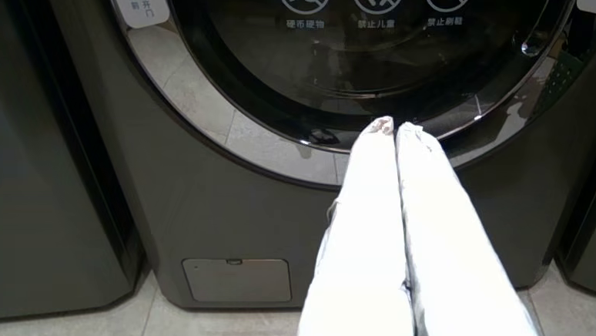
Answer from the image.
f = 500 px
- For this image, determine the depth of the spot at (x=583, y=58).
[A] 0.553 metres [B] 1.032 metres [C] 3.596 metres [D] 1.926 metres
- [A]
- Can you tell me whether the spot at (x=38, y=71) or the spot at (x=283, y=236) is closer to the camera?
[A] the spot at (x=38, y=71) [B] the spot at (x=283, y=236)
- [A]
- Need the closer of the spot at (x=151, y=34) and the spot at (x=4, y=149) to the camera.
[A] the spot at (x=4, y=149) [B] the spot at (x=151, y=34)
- [B]
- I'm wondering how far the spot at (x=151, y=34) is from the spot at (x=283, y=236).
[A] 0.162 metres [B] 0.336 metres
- [B]
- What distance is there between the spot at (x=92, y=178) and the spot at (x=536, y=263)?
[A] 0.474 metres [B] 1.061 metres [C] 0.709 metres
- [C]
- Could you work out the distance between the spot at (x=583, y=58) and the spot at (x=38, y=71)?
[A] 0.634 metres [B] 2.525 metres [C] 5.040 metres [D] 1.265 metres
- [A]
